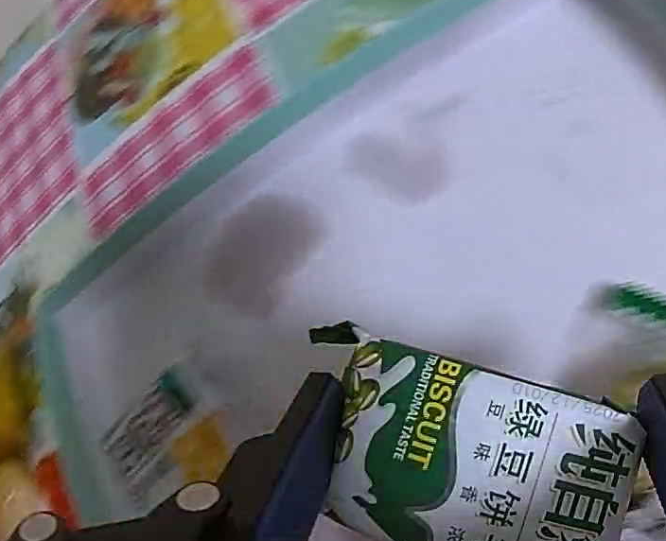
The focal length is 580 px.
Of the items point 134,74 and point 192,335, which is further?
point 134,74

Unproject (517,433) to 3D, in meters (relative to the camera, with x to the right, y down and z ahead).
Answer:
(0.032, 0.030, 0.098)

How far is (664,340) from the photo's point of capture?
15.0cm

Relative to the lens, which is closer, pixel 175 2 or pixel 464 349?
pixel 464 349

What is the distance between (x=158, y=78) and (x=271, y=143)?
4.02 inches

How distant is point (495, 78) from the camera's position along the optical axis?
19.5 centimetres

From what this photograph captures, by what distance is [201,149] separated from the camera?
0.255 meters

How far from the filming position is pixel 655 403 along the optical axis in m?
0.091

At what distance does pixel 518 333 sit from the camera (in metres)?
0.172

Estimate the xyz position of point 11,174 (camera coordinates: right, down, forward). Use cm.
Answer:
(-20.6, -5.4, 32.4)

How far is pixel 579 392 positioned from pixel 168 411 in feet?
0.443

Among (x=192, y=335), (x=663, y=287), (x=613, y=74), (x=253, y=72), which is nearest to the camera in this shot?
(x=663, y=287)

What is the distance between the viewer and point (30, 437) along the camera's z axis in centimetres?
27.3

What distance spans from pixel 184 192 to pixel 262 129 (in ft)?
0.133

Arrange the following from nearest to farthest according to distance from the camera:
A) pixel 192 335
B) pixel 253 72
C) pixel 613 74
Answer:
pixel 613 74, pixel 192 335, pixel 253 72

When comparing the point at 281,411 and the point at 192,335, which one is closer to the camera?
the point at 281,411

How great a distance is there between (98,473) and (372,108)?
18.8 cm

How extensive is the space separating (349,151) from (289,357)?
0.256 ft

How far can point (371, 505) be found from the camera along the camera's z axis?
0.336 feet

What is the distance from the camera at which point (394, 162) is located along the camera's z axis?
0.673ft

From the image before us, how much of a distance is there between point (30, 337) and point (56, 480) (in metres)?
0.078

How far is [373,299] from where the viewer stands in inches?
7.75

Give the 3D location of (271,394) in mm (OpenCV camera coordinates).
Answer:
(-23, 44, 207)
